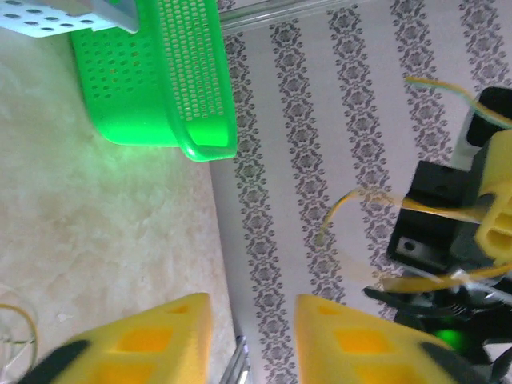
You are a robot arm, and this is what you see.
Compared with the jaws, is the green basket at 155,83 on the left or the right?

left

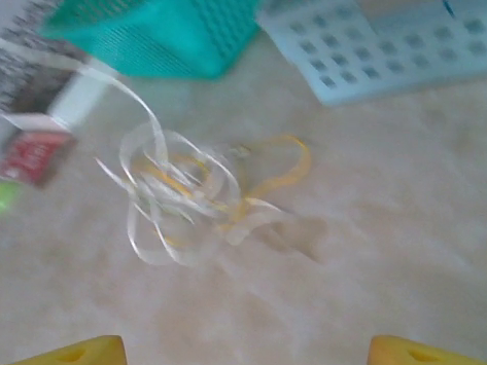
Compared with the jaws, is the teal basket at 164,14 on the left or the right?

left

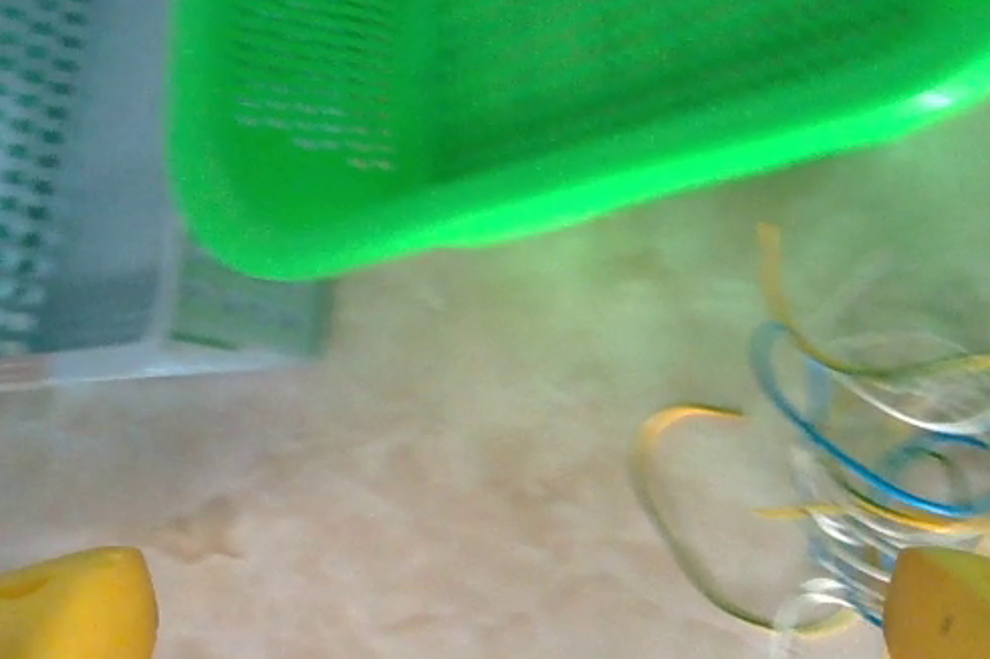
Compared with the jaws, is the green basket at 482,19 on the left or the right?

left

